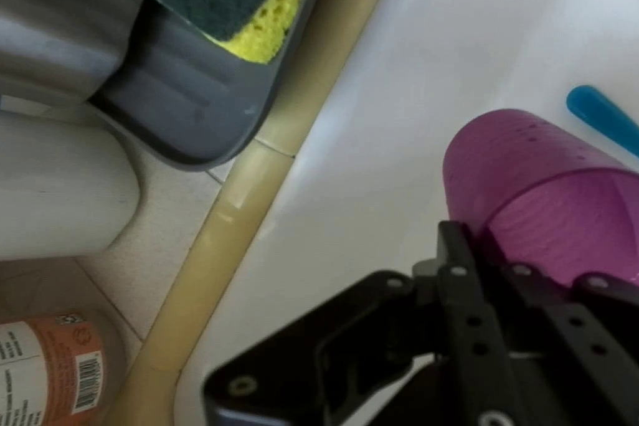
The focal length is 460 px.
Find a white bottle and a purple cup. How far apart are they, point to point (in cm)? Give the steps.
White bottle: at (57, 185), depth ~ 22.9 cm
Purple cup: at (577, 218), depth ~ 19.5 cm
Gap in the image plane ~ 24.6 cm
Depth gap = 22.9 - 19.5 = 3.4 cm
Straight-line distance = sqrt(gap in the image plane**2 + depth gap**2) = sqrt(24.6**2 + 3.4**2) = 24.8 cm
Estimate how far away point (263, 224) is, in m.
0.262
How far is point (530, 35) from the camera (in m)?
0.331
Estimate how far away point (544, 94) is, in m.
0.338
